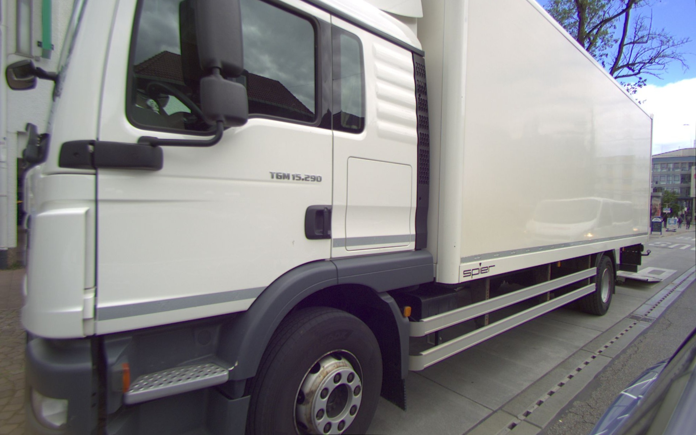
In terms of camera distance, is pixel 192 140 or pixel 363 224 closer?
pixel 192 140

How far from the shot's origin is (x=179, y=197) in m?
1.43

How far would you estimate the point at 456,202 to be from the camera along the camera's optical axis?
105 inches

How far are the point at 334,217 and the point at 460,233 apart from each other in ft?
3.87

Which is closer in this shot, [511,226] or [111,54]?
[111,54]

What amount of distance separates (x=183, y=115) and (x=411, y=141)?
1.54m

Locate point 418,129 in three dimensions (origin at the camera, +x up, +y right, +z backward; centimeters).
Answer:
(57, 53, -256)

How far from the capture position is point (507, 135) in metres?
3.12

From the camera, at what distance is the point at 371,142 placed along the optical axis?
2.15 metres

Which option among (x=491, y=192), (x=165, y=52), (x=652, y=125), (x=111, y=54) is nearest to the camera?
(x=111, y=54)

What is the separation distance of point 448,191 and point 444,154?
10.8 inches

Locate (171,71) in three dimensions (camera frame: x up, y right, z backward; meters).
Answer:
(0.57, -0.72, -1.51)

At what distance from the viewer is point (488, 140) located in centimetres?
292

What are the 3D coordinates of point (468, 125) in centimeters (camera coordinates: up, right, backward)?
(63, 94, -270)

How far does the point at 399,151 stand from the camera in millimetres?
2435

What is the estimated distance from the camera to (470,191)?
2772 mm

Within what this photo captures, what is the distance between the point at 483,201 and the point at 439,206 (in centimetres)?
45

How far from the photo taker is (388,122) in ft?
7.72

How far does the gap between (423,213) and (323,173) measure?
38.3 inches

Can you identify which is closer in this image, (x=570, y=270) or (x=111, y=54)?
(x=111, y=54)

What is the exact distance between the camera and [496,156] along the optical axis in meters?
3.02

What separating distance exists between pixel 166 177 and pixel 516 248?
288 centimetres

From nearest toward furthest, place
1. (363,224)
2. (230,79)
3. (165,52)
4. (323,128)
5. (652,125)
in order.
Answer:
(165,52) < (230,79) < (323,128) < (363,224) < (652,125)
